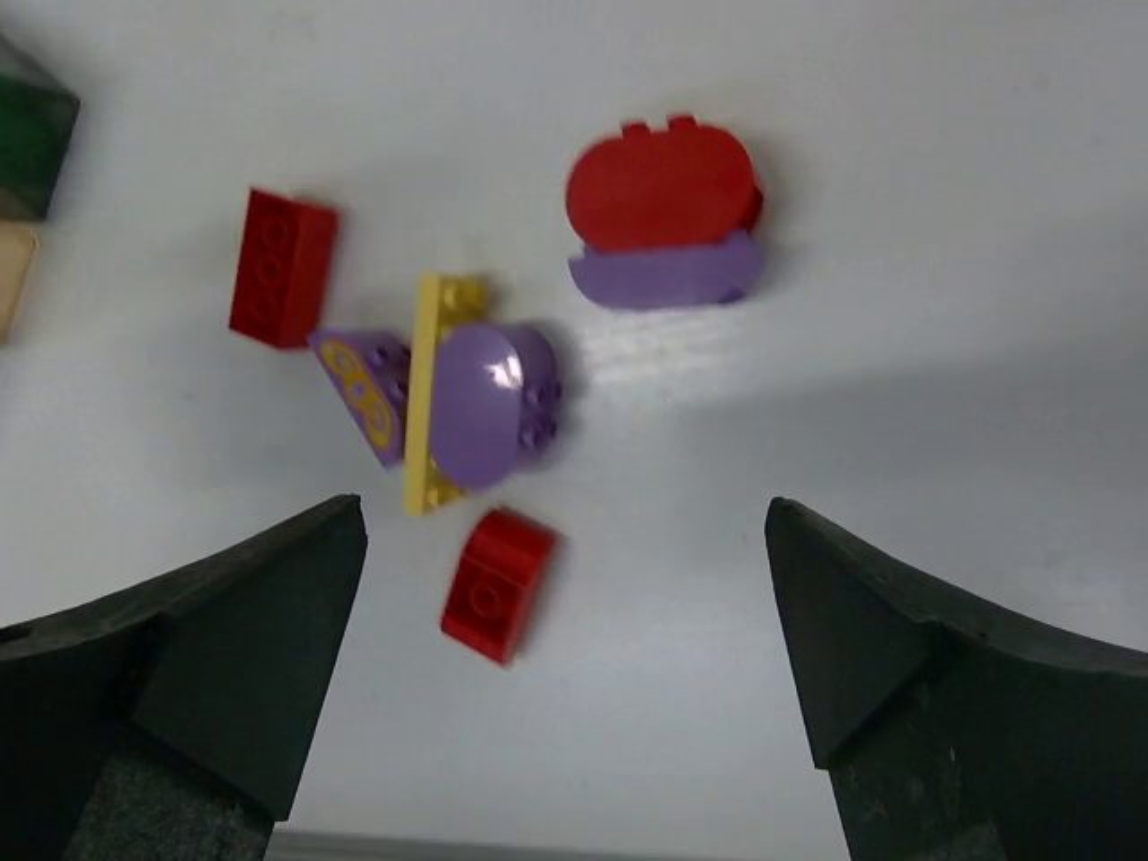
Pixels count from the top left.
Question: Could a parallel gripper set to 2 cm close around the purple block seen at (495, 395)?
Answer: nope

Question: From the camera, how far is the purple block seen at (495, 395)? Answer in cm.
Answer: It's roughly 26.2 cm from the lens.

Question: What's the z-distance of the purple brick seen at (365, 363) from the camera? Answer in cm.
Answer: Its depth is about 28.0 cm.

